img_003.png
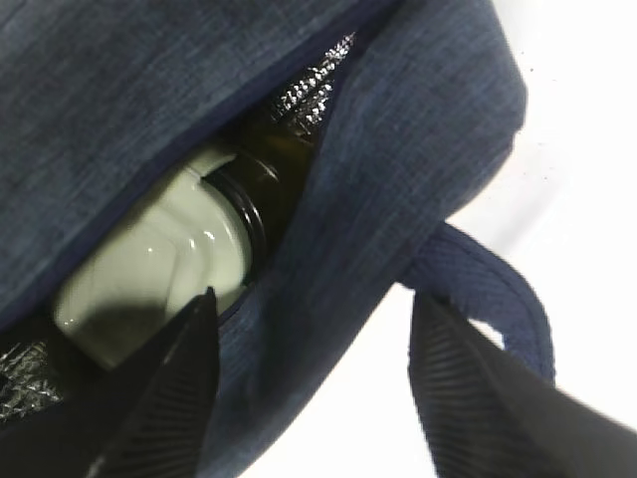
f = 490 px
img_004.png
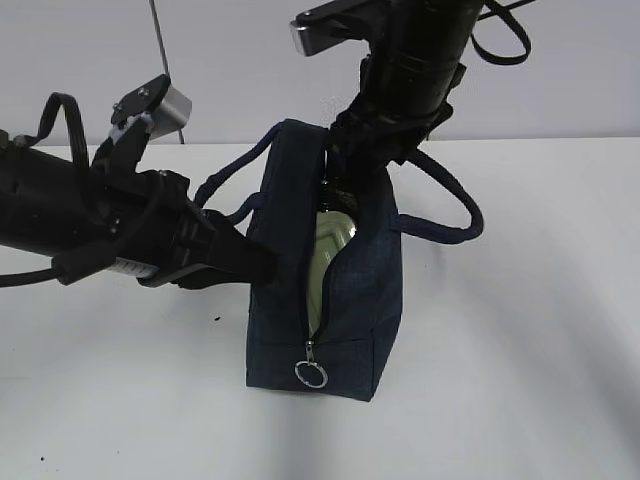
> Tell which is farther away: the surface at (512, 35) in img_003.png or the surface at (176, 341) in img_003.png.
The surface at (512, 35) in img_003.png.
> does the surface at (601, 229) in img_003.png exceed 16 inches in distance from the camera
No.
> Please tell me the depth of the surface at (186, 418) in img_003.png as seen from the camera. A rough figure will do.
4 inches.
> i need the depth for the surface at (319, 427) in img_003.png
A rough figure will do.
12 inches.
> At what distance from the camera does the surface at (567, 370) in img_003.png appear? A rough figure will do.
12 inches.
